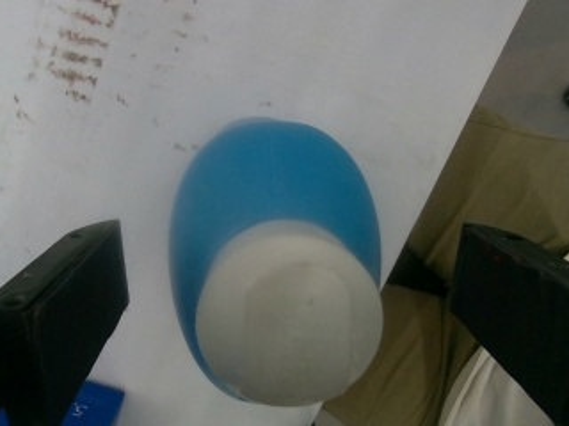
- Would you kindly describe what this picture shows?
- A blue container with a whitish cap stands on a marked white surface between two black gripper fingers, with khaki fabric visible to the right.
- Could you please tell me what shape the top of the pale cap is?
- Round
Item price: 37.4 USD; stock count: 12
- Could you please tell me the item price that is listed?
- 37.4 USD
- Depth estimate for the blue bottle at [278, 267], please.
- Maybe 2.4 inches.
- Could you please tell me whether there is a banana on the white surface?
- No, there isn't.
